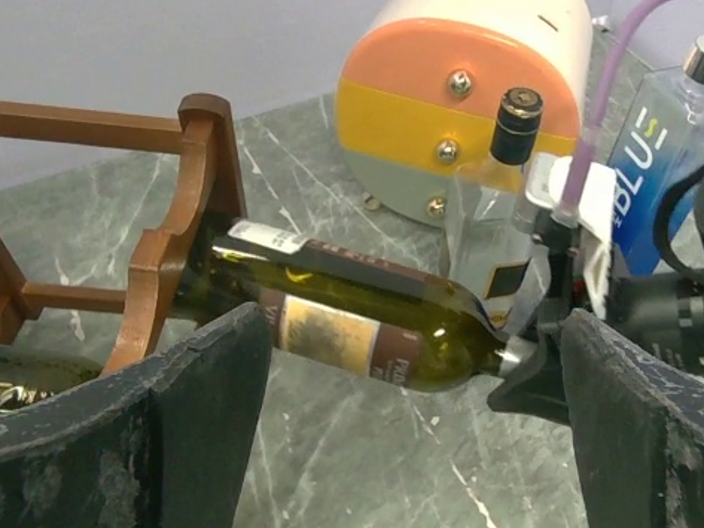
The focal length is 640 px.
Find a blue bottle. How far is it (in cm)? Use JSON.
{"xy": [685, 116], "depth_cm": 44.2}
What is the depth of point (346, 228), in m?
0.697
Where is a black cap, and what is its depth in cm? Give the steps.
Position in the image: (518, 119)
Opposite edges: (506, 162), (527, 87)
Span in the image = √((527 - 506)² + (162 - 87)²) = 78 px
Actual span ≈ 5.2 cm
Depth = focal length × actual span / span in the image = 640 × 5.2 / 78 = 42.7 cm
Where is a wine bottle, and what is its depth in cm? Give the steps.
Position in the image: (365, 316)
Opposite edges: (335, 365), (368, 256)
Span in the image = √((368 - 335)² + (365 - 256)²) = 114 px
Actual span ≈ 6.9 cm
Depth = focal length × actual span / span in the image = 640 × 6.9 / 114 = 38.7 cm
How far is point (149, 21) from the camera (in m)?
0.654
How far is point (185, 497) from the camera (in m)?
0.100
